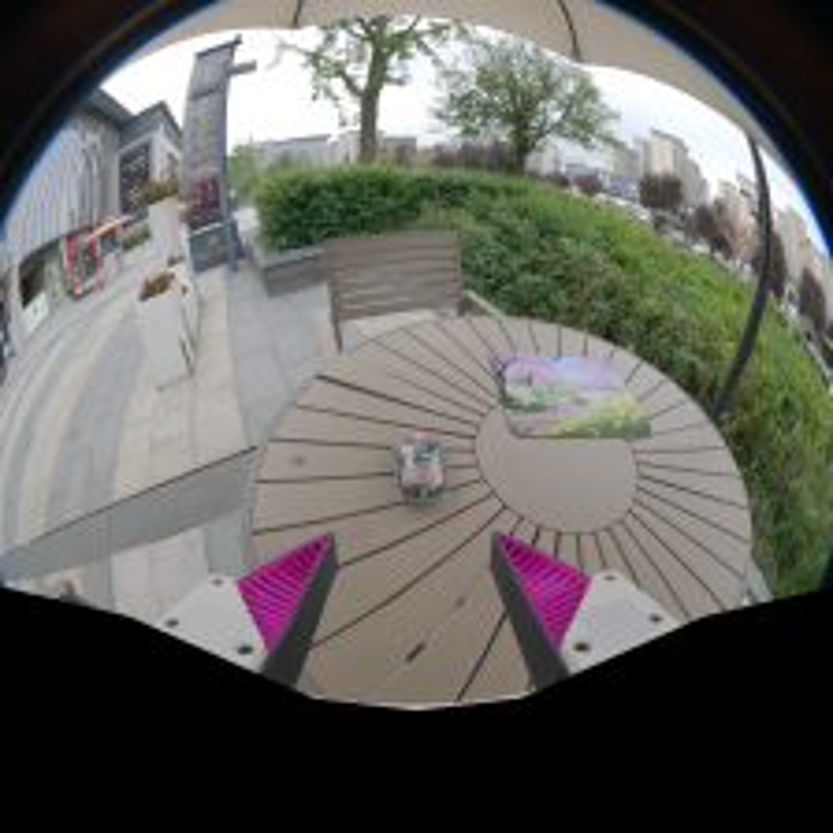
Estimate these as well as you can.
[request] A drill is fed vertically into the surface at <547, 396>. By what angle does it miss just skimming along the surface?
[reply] 88°
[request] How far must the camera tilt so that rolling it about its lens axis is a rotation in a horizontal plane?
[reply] 47°
